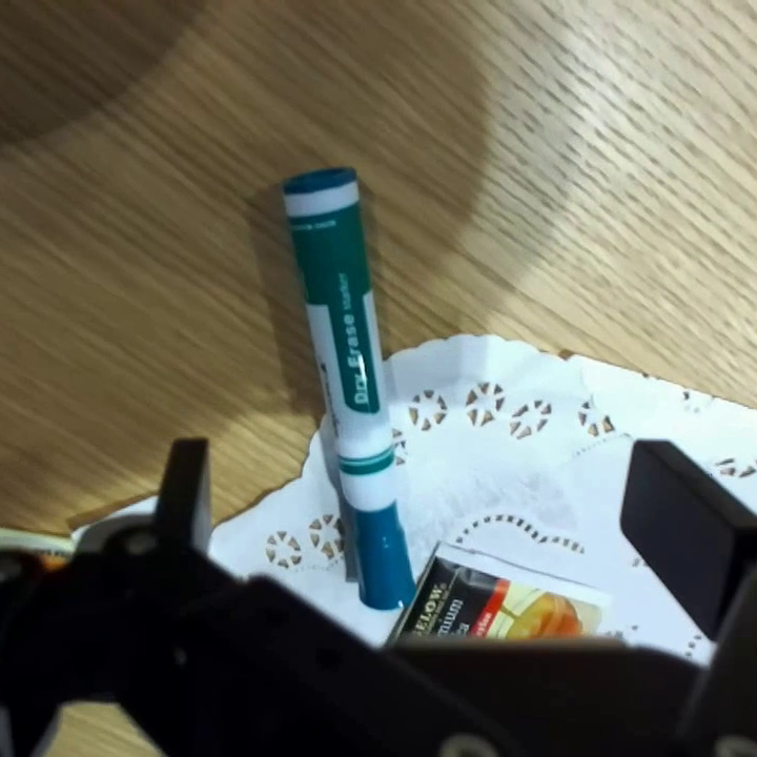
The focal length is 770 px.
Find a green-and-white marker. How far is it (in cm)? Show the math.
Position in the image: (354, 388)
Edges: (324, 396), (384, 387)
Size in the image = sqrt((384 - 324)^2 + (396 - 387)^2) = 61 px
True size ≈ 1.7 cm
Depth = focal length * true size / size in the image = 770 * 1.7 / 61 = 21.5 cm
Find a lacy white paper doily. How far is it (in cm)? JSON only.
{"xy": [506, 457], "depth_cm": 23.9}
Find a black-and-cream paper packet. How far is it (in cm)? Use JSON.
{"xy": [509, 597], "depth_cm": 25.8}
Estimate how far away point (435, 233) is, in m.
0.213
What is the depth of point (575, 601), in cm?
25.9
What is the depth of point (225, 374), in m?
0.225
